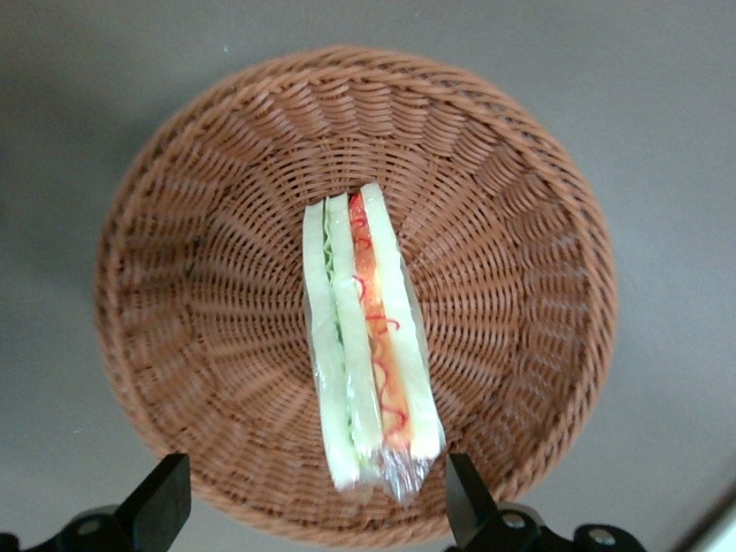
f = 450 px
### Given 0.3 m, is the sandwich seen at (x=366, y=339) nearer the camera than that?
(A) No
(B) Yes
B

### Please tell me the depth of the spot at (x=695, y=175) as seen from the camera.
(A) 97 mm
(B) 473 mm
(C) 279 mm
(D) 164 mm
C

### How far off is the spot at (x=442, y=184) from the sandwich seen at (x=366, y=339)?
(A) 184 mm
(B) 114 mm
B

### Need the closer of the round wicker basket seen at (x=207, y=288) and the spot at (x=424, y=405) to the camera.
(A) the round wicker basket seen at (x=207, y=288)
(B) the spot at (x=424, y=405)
B

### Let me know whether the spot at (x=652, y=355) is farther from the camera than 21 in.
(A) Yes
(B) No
B

